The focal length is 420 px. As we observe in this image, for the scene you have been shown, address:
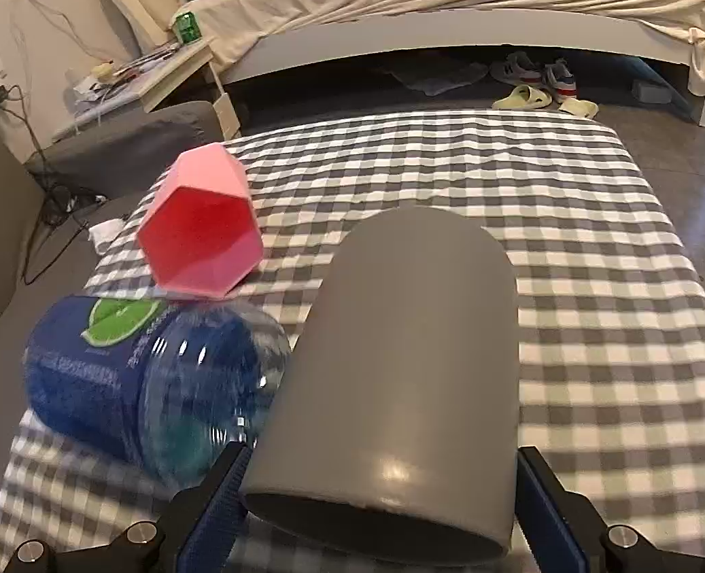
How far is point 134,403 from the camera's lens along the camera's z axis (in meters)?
0.109

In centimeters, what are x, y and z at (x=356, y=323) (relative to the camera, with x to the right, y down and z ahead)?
(0.1, 0.9, 10.4)

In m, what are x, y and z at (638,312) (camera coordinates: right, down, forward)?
(0.131, 0.008, 0.160)

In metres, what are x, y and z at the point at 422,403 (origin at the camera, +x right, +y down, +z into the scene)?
(0.015, 0.025, 0.085)

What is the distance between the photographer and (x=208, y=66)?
1.254m

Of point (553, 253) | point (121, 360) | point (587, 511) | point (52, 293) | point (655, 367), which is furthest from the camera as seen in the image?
point (52, 293)

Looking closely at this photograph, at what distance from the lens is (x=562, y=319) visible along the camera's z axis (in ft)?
0.552

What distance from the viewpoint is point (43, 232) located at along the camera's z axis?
0.830 meters

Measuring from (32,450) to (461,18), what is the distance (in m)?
1.464

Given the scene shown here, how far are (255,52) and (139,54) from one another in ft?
1.717

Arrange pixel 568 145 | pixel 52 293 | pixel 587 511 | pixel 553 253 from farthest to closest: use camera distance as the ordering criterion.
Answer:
pixel 52 293 > pixel 568 145 > pixel 553 253 > pixel 587 511

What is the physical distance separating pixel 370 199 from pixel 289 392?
0.173 m

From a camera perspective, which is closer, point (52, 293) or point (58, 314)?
point (58, 314)

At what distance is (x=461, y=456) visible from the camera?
0.262 feet

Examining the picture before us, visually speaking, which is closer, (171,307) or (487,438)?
(487,438)

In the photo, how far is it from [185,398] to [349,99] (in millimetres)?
1683

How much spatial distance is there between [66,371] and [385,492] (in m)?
0.122

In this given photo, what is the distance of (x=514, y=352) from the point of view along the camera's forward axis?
0.109 meters

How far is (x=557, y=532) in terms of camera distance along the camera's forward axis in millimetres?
67

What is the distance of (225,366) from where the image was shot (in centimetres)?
12.4

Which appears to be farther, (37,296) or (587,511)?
(37,296)

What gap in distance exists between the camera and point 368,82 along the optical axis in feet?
5.524

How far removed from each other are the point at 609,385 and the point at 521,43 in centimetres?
140.9
